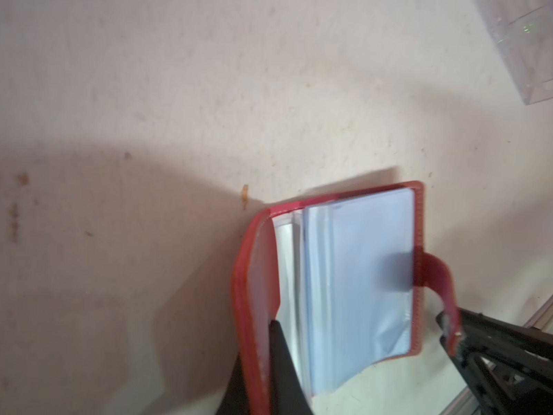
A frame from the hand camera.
what is distance of point [391, 44] to the camera 5.1 in.
Please give distance of point [416, 141] from point [224, 283]. I get 5.6 in.
Is point [416, 141] at less than 10 in from the camera? (Y/N) Y
